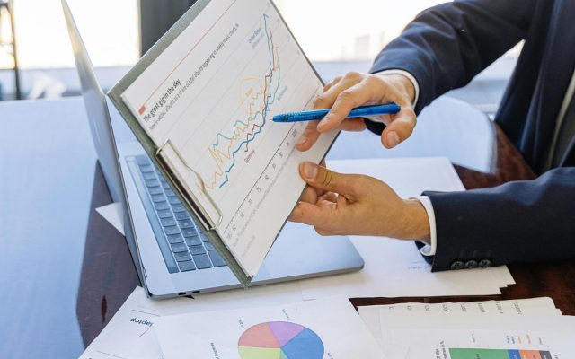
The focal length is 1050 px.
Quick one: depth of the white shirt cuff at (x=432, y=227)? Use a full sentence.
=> From the viewpoint of this photo, the white shirt cuff at (x=432, y=227) is 1201 millimeters away.
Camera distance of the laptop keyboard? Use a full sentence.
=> Measured from the camera, the laptop keyboard is 1189 millimeters away.
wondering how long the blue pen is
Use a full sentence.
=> The longest visible dimension of the blue pen is 142 millimeters.
